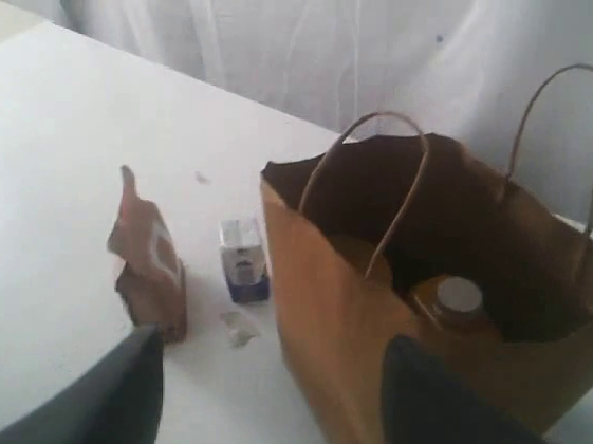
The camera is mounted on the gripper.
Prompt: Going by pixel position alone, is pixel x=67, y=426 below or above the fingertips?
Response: Below

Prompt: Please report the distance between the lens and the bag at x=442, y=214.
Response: Approx. 46.1 centimeters

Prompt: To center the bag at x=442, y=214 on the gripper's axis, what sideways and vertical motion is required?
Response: 15.4 centimeters to the right, 7.7 centimeters down

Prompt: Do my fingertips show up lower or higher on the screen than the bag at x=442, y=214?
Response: Lower

